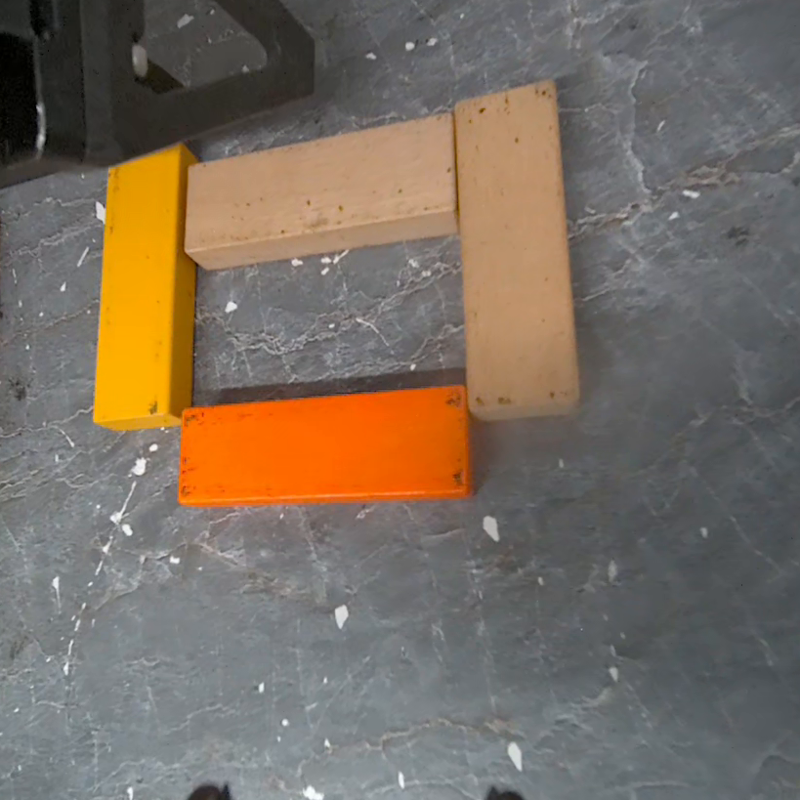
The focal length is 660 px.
How far away does the square sit from the point where this was shot?
(A) 9.3 cm
(B) 18.4 cm
B
Determine the physical width of the square.
(A) 39.7 cm
(B) 5.5 cm
(C) 10.7 cm
(D) 20.6 cm
C
What's your best estimate of how long the square is?
(A) 15.2 cm
(B) 52.5 cm
(C) 22.9 cm
(D) 34.7 cm
A
